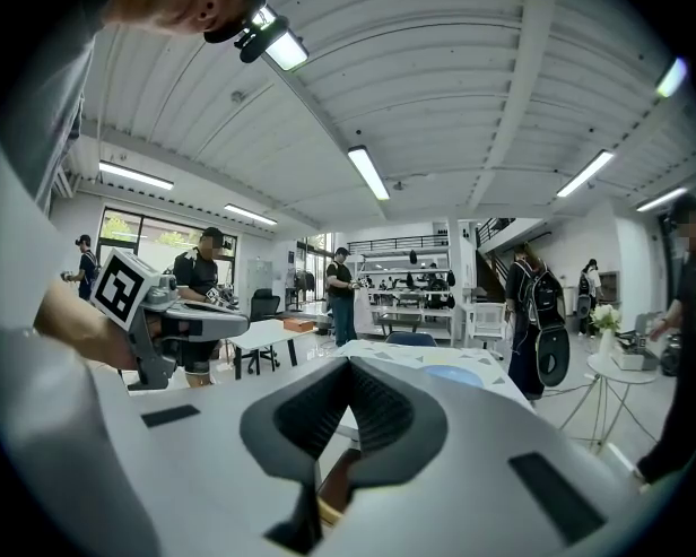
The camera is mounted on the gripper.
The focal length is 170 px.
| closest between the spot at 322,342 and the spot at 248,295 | The spot at 322,342 |
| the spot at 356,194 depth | 3.08 m |
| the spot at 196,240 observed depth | 3.46 m |
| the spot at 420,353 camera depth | 0.80 m |
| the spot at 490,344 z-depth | 2.22 m |
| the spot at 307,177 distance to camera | 2.52 m |
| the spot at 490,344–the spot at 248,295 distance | 5.47 m |
